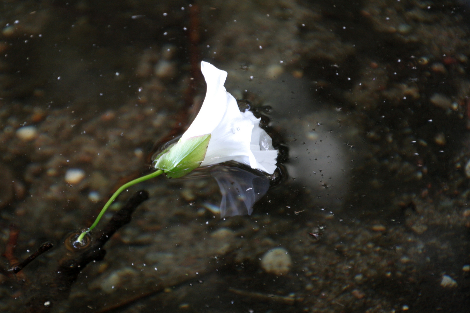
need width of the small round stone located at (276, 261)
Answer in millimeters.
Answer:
12 millimeters
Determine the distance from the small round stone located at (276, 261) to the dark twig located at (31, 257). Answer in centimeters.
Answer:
10.9 centimeters
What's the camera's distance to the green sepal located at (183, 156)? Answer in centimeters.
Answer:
18.7 centimeters
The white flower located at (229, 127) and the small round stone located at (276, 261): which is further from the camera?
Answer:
the small round stone
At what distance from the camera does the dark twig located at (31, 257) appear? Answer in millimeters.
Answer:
213 millimeters
